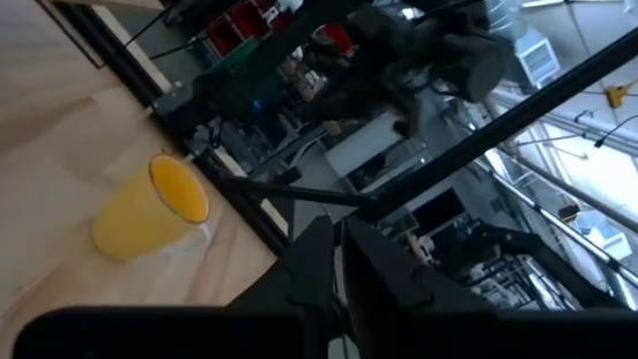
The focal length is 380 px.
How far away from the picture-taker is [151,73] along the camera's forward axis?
0.724 metres

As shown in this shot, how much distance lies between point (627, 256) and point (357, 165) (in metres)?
2.900

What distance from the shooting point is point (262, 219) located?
79.3 cm

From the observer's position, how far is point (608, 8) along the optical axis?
263.8 centimetres

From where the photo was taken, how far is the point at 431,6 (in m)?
0.486

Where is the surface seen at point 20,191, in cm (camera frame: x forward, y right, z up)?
(33.8, -28.0, -1.1)

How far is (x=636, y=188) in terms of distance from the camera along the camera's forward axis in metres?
3.506

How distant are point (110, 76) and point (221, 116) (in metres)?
0.190

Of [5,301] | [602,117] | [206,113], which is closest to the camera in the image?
[5,301]

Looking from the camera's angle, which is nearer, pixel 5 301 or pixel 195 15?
pixel 5 301

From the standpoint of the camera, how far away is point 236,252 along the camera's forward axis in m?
0.638

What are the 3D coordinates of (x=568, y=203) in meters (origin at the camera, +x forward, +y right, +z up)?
(4.183, 2.737, -0.265)

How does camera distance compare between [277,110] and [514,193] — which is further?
[514,193]

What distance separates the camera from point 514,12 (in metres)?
3.267

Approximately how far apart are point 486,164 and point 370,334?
16.232 ft

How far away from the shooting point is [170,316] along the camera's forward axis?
3.4cm

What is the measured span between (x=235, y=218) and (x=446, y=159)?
420 mm

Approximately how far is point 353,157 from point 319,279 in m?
4.442

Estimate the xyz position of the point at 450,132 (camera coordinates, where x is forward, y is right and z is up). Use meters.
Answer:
(4.292, 1.488, 0.540)

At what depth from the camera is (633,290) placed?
3.838 m

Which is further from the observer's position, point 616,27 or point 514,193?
point 514,193

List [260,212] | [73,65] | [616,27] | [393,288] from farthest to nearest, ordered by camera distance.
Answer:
1. [616,27]
2. [260,212]
3. [73,65]
4. [393,288]

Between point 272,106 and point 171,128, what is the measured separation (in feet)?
7.215
